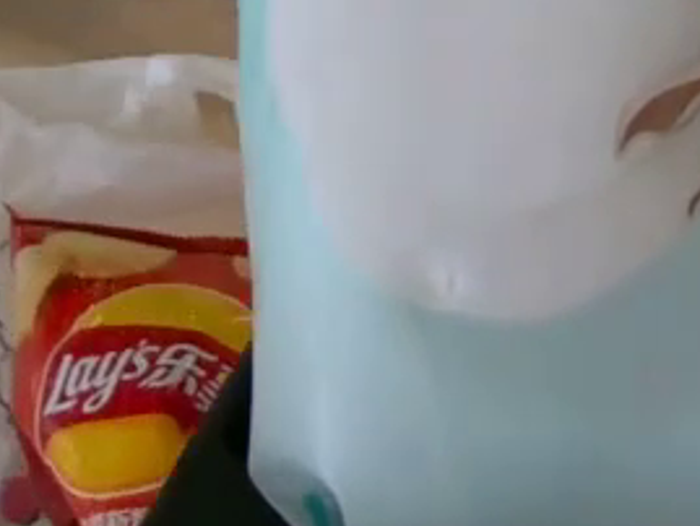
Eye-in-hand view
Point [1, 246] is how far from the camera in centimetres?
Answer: 33.5
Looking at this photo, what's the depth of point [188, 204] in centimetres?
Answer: 34.6
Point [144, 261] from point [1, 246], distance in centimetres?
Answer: 6.5
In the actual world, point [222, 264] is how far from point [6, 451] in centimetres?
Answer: 10.3
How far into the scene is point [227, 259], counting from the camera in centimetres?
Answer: 31.4
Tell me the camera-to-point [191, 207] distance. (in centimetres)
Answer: 34.7
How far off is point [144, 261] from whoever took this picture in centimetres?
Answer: 30.4
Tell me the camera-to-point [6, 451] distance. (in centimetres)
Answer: 32.8
